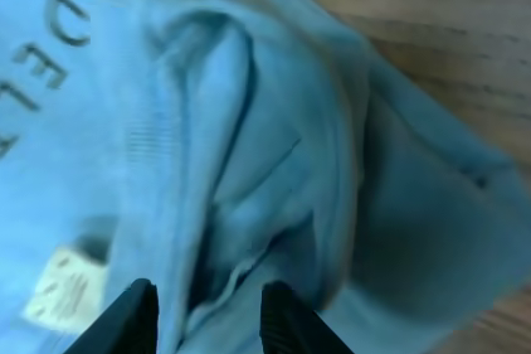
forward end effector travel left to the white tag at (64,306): 37 mm.
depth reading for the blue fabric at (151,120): 121 mm.
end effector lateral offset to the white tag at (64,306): Left: 51 mm.
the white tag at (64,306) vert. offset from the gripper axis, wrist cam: Down: 39 mm.
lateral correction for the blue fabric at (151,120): Left.
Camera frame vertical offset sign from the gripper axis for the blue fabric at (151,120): Up.
